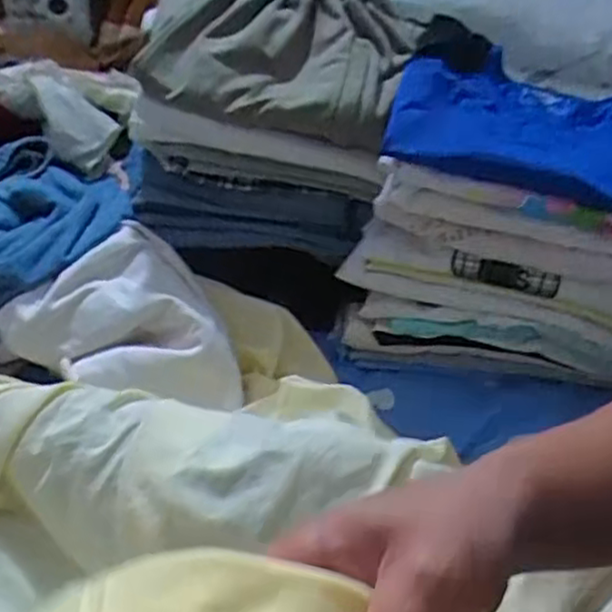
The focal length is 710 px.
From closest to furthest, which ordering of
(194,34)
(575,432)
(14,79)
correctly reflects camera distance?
(575,432) → (194,34) → (14,79)

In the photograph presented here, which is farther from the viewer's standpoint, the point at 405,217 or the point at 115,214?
the point at 115,214

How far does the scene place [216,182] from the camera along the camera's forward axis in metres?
0.696

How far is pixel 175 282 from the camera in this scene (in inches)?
25.81

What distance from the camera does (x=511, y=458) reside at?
0.301 metres

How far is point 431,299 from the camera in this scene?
668 millimetres

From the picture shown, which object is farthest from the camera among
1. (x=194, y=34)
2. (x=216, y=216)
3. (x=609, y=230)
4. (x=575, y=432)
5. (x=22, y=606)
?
(x=216, y=216)

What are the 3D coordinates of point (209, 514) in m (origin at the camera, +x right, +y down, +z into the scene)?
(-0.062, 0.134, 0.455)

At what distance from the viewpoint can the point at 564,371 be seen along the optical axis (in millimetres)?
690

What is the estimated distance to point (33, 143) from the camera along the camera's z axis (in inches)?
29.80

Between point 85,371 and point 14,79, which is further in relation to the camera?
point 14,79

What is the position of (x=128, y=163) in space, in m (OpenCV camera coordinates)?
(-0.205, -0.164, 0.820)

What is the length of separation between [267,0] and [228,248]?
23.8cm

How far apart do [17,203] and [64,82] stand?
0.790ft

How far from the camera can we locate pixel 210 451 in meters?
0.490

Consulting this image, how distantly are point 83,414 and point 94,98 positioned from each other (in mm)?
502

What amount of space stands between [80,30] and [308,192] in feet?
2.393

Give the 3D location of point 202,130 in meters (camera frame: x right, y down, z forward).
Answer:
(-0.095, -0.162, 0.660)

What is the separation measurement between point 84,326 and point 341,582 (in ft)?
1.420

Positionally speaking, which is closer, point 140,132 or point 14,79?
point 140,132

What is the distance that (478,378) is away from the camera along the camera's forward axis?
0.709m

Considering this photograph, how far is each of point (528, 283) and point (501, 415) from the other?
169mm

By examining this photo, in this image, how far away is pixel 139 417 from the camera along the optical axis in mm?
534
